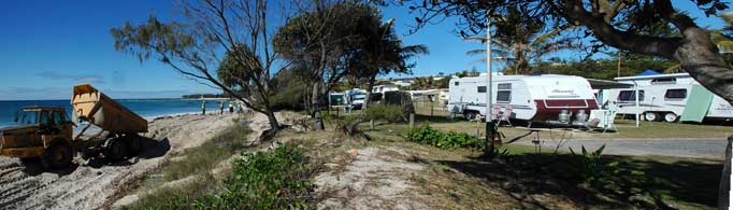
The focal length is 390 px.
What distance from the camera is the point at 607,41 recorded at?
258 cm

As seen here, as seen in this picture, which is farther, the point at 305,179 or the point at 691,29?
the point at 305,179

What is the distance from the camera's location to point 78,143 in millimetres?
12492

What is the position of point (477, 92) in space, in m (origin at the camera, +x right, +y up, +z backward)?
(5.26, 0.61, -18.38)

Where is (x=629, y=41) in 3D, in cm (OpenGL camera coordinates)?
(165, 40, -244)

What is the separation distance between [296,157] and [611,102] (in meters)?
17.7

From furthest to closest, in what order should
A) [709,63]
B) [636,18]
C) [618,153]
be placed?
[618,153], [636,18], [709,63]

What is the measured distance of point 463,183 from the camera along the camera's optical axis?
4855 millimetres

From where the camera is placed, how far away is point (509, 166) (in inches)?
254

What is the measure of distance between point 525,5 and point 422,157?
3620mm

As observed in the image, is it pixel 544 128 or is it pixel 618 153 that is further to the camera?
pixel 544 128

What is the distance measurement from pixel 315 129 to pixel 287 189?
7.19m

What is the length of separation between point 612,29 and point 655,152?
27.5 ft

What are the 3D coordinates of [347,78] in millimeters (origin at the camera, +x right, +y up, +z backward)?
(-1286, 1837, -26562)

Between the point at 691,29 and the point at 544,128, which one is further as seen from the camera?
the point at 544,128

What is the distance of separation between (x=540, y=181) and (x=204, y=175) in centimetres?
527

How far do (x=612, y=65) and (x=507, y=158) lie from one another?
43194mm

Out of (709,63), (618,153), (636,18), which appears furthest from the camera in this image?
(618,153)

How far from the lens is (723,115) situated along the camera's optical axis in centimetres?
1564

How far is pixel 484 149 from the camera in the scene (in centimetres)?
820

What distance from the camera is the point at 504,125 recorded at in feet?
53.7

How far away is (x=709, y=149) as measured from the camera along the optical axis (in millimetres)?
9453

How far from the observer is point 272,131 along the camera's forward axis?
36.2 feet
